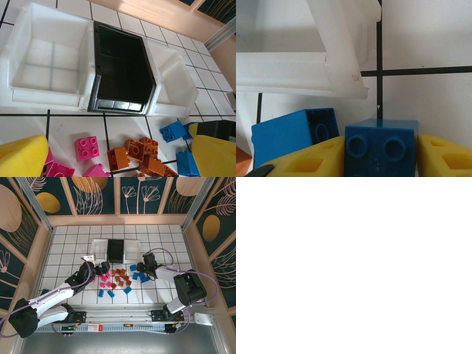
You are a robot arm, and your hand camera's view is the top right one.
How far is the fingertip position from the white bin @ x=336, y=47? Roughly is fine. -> 5 centimeters
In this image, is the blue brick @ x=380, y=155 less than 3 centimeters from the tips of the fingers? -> yes
